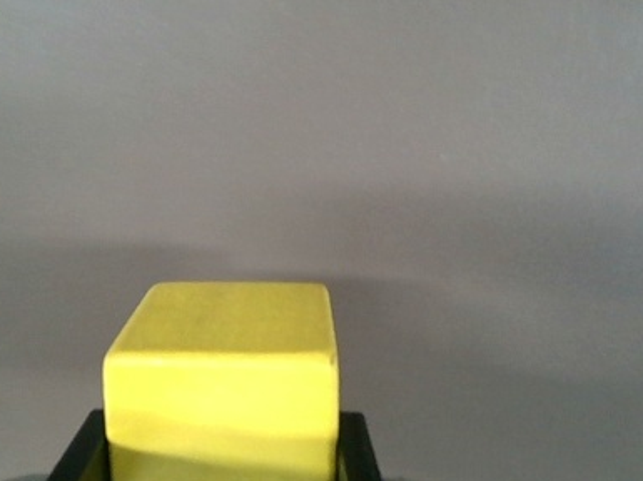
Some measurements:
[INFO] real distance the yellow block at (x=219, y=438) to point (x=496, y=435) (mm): 160
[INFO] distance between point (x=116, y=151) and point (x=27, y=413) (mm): 117
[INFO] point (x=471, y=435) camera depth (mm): 266
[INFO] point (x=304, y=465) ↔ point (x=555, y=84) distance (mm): 163
